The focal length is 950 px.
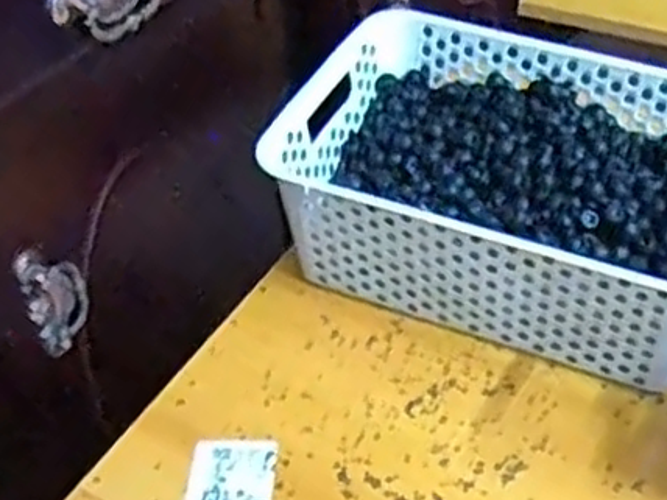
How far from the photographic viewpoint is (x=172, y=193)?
0.70m

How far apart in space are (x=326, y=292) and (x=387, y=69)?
0.18m

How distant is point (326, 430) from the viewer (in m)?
0.59

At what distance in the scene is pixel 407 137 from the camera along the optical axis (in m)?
0.69

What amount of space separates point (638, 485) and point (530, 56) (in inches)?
12.50

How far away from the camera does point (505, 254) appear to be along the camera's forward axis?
1.813 feet

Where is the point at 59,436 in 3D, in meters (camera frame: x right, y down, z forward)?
(-0.187, 0.129, 0.667)

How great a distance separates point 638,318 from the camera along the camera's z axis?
0.54 m

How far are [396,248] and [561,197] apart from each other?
11.8 cm

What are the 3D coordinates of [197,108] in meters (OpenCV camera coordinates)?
(-0.094, -0.099, 0.682)

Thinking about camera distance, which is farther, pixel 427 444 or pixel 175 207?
pixel 175 207

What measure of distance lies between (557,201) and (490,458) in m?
0.17

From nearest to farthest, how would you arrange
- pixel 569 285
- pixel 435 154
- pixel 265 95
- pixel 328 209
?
pixel 569 285, pixel 328 209, pixel 435 154, pixel 265 95

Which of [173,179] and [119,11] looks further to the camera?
[173,179]

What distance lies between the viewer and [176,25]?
62.8 cm

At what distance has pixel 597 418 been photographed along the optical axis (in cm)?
58.1

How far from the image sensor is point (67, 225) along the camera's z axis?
632mm

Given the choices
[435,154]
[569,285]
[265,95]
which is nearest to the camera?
[569,285]

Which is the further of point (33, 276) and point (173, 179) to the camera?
point (173, 179)

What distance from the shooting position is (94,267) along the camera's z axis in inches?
26.36

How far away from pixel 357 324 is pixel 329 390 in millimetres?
57

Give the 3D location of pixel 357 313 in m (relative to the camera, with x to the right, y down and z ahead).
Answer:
(0.017, 0.044, 0.652)

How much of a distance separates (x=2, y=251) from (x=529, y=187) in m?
0.33
